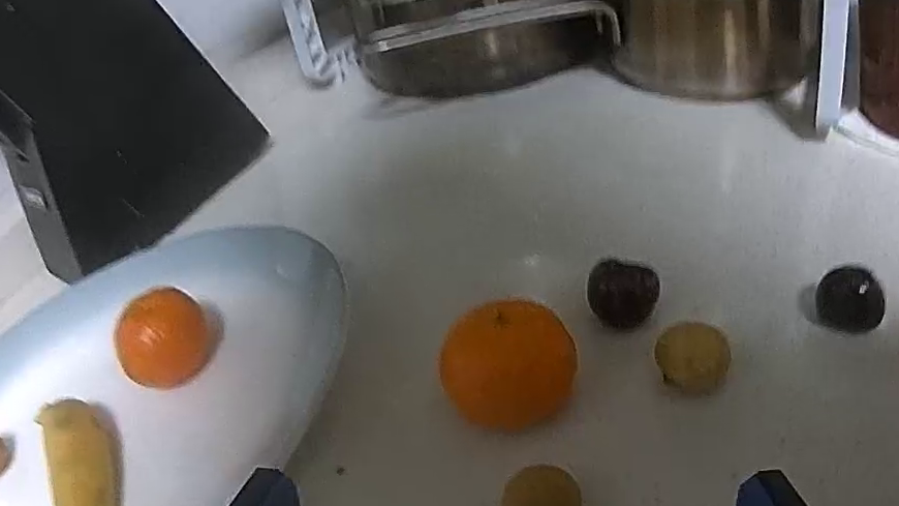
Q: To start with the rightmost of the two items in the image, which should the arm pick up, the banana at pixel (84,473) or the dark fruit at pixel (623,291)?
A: the dark fruit
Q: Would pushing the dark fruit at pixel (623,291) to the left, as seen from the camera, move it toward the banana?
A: yes
